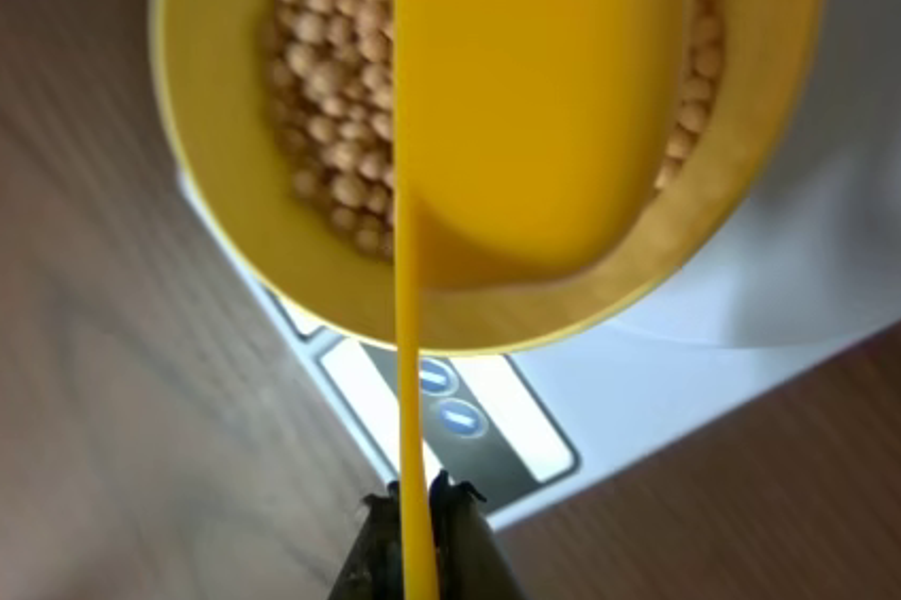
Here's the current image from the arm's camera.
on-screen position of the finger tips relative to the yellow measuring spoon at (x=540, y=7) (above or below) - Below.
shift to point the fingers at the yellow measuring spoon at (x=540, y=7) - Right by 2 centimetres; up by 7 centimetres.
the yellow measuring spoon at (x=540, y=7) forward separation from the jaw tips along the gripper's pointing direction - 3 centimetres.
